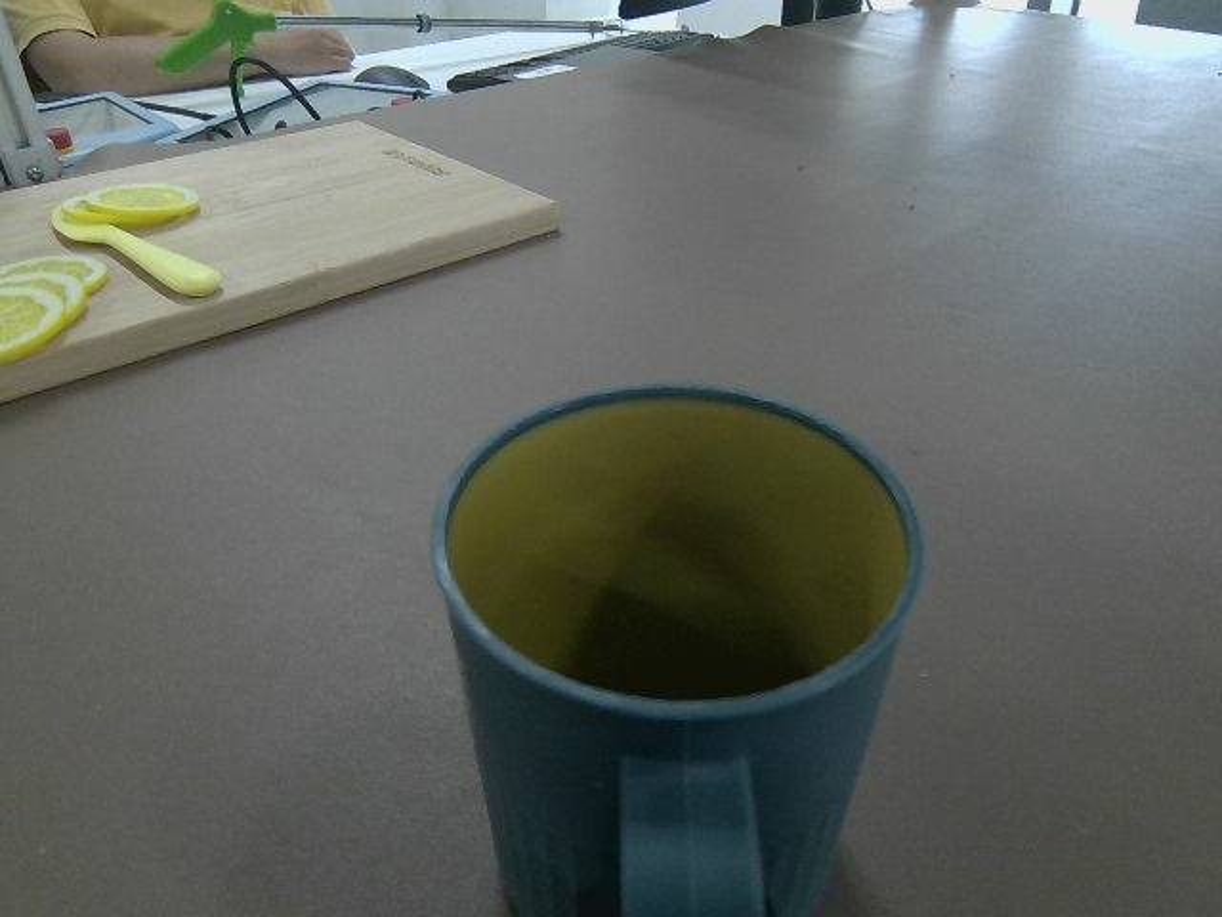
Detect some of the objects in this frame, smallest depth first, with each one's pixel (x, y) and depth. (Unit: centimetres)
1. blue mug: [678, 616], 20.4 cm
2. lemon slice: [29, 316], 37.1 cm
3. lemon slice: [71, 293], 39.2 cm
4. yellow spoon: [186, 276], 40.8 cm
5. lemon slice: [90, 272], 41.9 cm
6. lemon slice: [77, 209], 47.5 cm
7. lemon slice: [144, 201], 48.5 cm
8. wooden cutting board: [291, 222], 48.6 cm
9. black computer mouse: [390, 75], 116.6 cm

